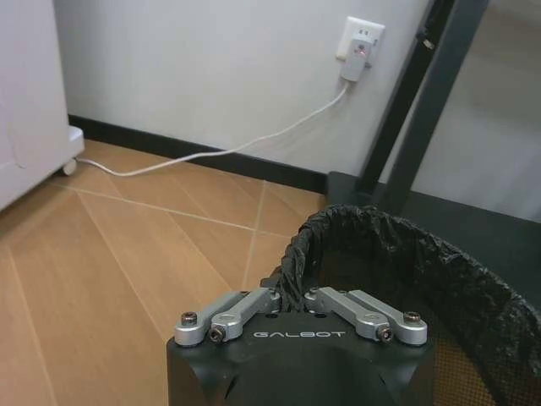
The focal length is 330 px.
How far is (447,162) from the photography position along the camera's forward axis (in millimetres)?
864

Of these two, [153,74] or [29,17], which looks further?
[153,74]

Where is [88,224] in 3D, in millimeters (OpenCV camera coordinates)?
(-354, 33, 645)

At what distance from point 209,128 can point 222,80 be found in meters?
0.129

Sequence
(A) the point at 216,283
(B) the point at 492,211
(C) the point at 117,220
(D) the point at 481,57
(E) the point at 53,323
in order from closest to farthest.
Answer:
(E) the point at 53,323 < (A) the point at 216,283 < (C) the point at 117,220 < (D) the point at 481,57 < (B) the point at 492,211

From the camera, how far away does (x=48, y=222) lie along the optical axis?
0.626 m

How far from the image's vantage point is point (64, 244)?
1.942ft

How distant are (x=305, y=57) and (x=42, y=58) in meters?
0.516

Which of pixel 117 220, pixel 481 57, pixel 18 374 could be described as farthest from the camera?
pixel 481 57

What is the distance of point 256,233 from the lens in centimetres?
73.5

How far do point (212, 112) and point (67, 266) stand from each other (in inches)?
19.35

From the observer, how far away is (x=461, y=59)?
49.6 centimetres

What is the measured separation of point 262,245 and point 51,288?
0.378 m

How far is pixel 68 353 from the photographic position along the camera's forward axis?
439 mm

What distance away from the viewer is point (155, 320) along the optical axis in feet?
1.664

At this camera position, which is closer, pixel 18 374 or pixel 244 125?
pixel 18 374

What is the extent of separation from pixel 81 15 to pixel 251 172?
0.538 meters

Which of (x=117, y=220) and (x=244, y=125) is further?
(x=244, y=125)

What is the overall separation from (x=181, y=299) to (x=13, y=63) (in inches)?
17.62

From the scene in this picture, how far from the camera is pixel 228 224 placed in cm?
73.9

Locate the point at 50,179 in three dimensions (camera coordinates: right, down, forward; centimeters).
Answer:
(-48.7, -6.2, 73.1)

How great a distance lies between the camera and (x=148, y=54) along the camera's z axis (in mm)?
788

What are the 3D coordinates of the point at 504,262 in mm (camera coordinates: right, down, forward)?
(490, 115, 691)
